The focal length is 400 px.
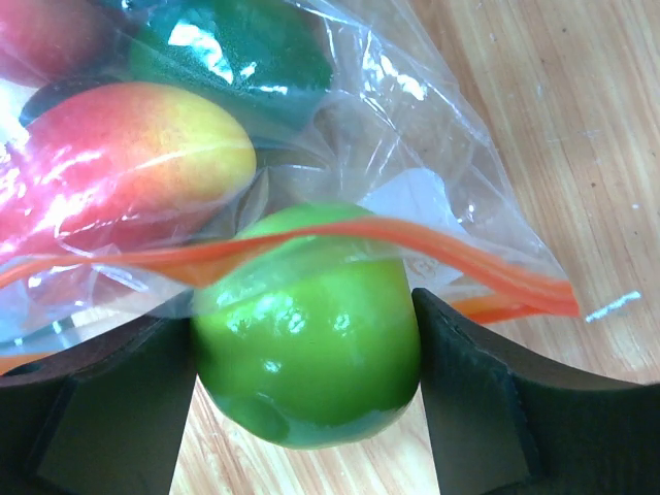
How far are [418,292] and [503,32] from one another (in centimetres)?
13.2

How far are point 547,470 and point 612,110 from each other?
0.583ft

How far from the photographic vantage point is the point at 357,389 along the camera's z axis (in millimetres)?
103

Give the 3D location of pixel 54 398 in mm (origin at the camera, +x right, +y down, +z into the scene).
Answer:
(-44, 25, 64)

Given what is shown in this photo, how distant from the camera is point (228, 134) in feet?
0.457

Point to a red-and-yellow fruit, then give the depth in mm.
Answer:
(124, 155), 125 mm

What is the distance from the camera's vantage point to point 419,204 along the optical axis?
193mm

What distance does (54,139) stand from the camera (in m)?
0.127

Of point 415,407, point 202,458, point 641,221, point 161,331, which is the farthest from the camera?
point 202,458

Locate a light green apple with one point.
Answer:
(309, 352)

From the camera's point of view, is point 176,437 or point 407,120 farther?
point 407,120

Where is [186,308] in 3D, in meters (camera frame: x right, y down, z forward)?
(-0.040, 0.018, 0.113)

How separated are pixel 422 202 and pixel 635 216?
9.7cm

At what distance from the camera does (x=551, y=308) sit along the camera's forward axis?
136mm

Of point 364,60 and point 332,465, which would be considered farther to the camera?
point 332,465

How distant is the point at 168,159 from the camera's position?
12.8 cm

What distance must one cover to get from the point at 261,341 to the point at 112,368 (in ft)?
0.114

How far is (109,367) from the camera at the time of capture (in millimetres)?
79

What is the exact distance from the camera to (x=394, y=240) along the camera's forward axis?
0.110 m
